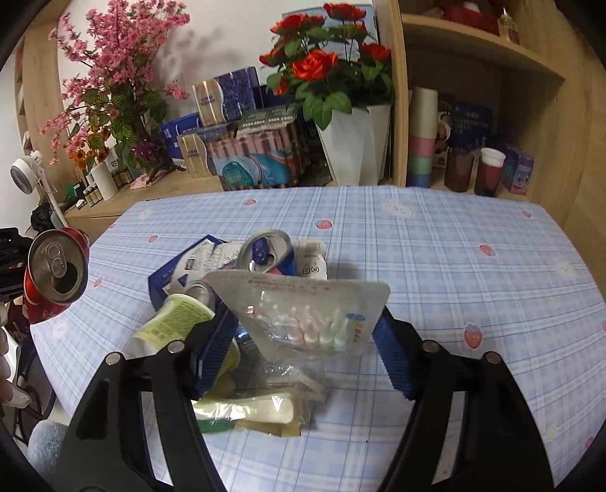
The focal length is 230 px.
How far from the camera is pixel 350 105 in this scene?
32.3cm

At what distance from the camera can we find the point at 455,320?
0.683 ft

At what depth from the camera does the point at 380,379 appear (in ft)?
0.59

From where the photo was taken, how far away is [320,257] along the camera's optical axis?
0.21m

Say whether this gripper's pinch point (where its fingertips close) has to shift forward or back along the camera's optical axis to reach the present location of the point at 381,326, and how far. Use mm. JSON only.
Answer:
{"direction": "back", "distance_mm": 38}

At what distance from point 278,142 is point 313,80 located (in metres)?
0.17

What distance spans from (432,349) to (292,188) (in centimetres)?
46.1

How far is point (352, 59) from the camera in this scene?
410mm

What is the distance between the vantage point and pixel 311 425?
0.507 feet

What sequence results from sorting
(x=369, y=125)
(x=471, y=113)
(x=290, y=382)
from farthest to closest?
(x=471, y=113), (x=369, y=125), (x=290, y=382)

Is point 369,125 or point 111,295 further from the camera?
point 369,125

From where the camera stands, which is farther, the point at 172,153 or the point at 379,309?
the point at 172,153

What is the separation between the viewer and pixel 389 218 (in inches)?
14.52

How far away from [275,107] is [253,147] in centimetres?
21.3

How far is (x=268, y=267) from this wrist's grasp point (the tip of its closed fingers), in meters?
0.06

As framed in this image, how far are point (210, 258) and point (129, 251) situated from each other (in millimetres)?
313

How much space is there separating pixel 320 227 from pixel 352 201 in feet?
0.32

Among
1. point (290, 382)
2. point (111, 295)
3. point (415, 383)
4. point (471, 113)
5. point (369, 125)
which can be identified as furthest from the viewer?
point (471, 113)

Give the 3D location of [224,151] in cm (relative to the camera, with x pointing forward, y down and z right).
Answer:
(50.2, -21.5, -18.7)

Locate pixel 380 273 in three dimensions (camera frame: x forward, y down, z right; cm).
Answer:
(28.1, 3.9, 9.6)

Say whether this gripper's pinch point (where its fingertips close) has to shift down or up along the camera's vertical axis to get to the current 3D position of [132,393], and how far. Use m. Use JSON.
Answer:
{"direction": "down", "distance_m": 0.017}

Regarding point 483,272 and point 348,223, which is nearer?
point 483,272

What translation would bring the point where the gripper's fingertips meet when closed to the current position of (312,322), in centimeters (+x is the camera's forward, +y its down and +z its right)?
(-3.0, -0.1, 0.3)

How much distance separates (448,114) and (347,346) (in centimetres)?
65.3

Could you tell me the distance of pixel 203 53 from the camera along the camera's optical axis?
622mm

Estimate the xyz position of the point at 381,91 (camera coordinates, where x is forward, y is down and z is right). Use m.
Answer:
(0.361, -0.289, 0.149)

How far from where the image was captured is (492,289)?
224mm
